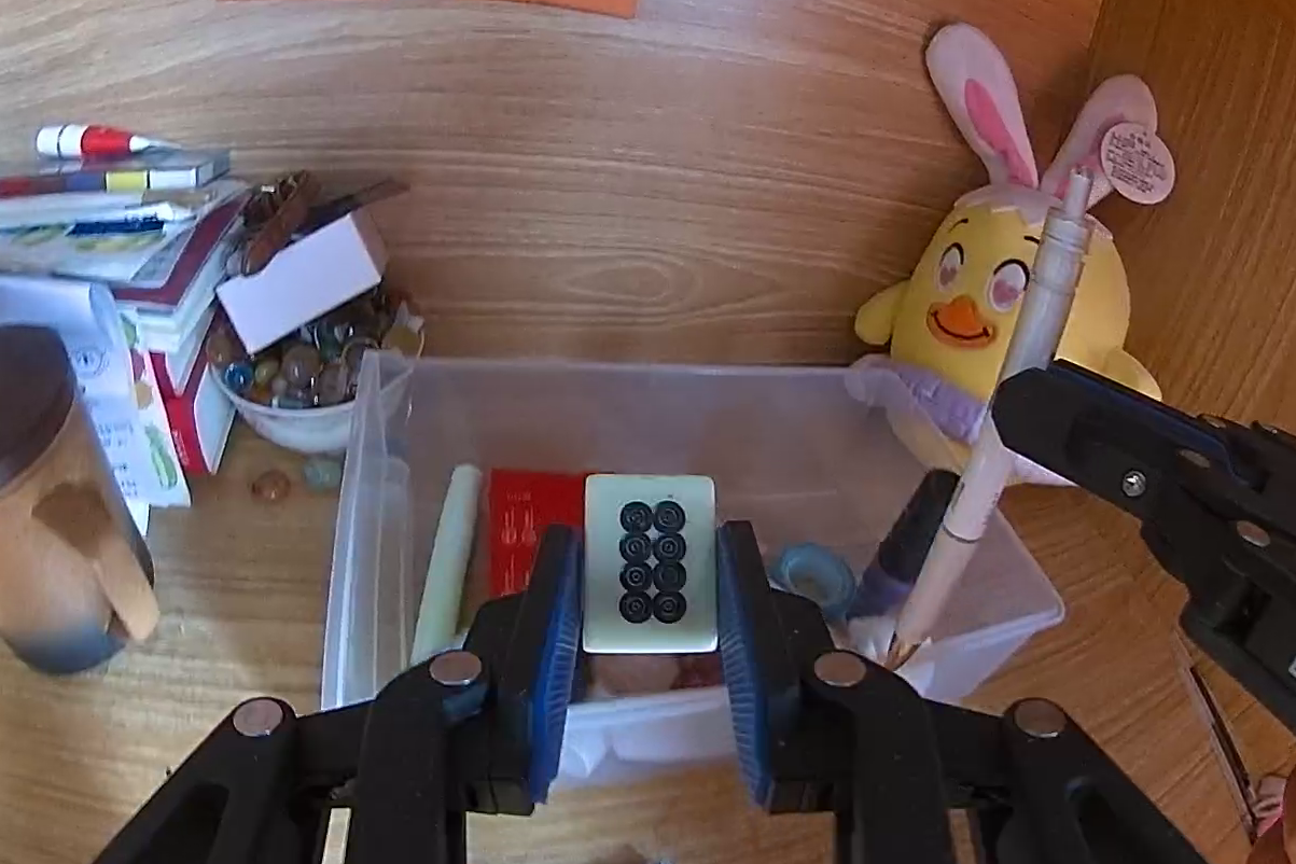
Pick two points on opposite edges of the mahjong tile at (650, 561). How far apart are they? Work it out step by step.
Actual span ≈ 3.5 cm
Edge pixels: (650, 475), (650, 654)
Apparent span = 654 − 475 = 179 px
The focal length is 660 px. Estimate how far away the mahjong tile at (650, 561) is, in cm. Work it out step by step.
Depth = focal length × actual span ÷ apparent span = 660 × 3.5 ÷ 179 = 12.9 cm
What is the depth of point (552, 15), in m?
0.287
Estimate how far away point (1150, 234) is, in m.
0.326
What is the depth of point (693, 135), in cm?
34.5
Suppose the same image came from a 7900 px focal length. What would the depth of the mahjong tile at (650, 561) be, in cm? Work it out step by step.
Depth = focal length × actual span ÷ apparent span = 7900 × 3.5 ÷ 179 = 154.5 cm
